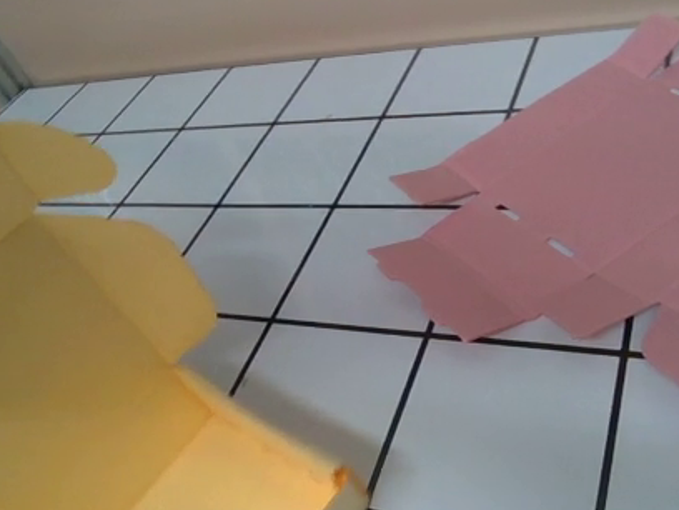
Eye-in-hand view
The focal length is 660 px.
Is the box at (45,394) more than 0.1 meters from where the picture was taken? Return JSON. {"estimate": true}
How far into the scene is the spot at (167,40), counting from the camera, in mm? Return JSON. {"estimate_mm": 735}
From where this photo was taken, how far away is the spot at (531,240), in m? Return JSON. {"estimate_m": 0.365}
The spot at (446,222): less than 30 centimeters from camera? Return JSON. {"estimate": false}
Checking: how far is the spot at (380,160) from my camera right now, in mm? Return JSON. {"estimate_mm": 474}
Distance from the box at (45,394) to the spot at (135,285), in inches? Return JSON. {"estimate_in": 2.2}
